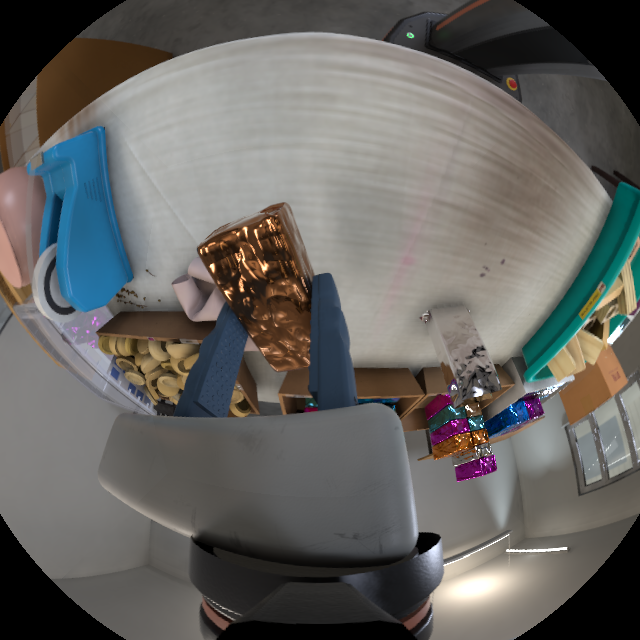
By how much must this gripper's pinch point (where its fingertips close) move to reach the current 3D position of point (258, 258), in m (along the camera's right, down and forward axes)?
(-0.027, -0.012, -0.034)

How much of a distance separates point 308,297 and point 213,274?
5.2 centimetres

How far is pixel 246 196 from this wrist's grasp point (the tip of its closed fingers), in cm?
12.3

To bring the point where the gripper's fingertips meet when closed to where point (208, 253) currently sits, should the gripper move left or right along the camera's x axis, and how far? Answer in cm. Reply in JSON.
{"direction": "left", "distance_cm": 5.2}

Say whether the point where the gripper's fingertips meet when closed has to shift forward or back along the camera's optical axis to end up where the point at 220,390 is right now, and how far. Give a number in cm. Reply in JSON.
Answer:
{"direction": "back", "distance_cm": 3.7}

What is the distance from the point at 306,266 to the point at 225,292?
47 mm

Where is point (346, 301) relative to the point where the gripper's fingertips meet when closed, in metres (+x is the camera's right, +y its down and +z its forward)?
(0.034, -0.005, 0.137)

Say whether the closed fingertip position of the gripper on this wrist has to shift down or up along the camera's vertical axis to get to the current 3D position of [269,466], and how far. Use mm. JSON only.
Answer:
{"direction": "down", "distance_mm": 53}

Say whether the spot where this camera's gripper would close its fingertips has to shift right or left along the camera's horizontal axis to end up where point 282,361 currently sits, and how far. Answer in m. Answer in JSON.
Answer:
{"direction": "left", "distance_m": 0.024}

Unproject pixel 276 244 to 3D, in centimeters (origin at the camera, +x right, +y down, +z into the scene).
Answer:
(-2.0, -3.4, 9.8)

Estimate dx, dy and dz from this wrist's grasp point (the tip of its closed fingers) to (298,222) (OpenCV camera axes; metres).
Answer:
(-0.018, -0.074, 0.063)

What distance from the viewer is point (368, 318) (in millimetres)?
294

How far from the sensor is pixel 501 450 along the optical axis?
8.241 feet

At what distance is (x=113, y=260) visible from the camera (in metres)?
0.188

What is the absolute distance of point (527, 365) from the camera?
323 mm

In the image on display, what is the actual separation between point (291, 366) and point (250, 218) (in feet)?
0.334

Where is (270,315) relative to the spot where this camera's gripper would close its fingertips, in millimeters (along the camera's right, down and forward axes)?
(-26, 15, -11)

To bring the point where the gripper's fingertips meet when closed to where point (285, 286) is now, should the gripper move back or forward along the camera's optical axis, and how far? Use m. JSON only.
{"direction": "back", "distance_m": 0.023}

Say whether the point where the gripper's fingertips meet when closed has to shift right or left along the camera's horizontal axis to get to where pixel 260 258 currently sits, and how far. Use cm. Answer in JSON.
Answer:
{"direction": "left", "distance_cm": 2.6}

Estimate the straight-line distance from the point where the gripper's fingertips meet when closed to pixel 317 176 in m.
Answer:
0.109
